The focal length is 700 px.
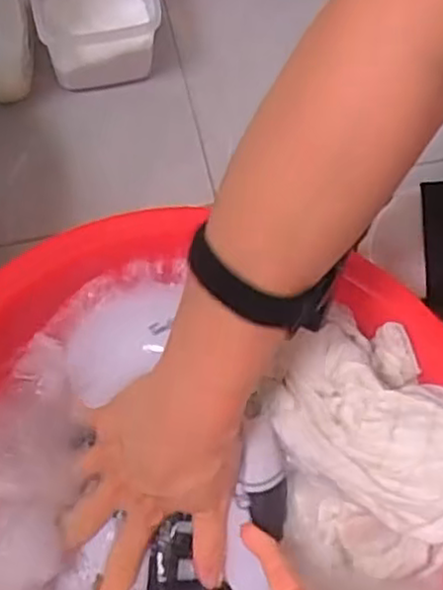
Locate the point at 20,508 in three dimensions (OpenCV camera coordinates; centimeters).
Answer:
(-12.8, 13.4, 45.4)

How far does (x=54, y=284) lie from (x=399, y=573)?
0.272 metres

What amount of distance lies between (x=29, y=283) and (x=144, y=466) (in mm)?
133

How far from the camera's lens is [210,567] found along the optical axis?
1.552ft

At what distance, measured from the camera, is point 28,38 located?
0.534 m

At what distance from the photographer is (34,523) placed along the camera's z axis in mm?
457

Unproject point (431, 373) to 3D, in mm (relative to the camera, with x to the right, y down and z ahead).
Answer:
(129, 46, 454)

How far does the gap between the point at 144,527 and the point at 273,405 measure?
0.377ft

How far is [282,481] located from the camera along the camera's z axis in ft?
1.517

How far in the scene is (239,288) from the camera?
0.336 metres

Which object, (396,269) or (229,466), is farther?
(396,269)

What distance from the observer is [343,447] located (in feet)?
1.407

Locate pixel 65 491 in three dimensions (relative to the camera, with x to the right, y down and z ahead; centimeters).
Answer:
(-10.3, 12.7, 47.1)

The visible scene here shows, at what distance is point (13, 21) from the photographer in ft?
1.665

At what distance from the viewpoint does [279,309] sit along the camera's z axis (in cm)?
34.2

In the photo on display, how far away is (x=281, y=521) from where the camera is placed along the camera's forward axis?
0.458 meters

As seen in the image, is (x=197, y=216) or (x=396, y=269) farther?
(x=396, y=269)

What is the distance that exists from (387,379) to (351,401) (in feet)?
0.167

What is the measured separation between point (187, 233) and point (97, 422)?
13.6cm

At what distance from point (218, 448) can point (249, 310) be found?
0.108m
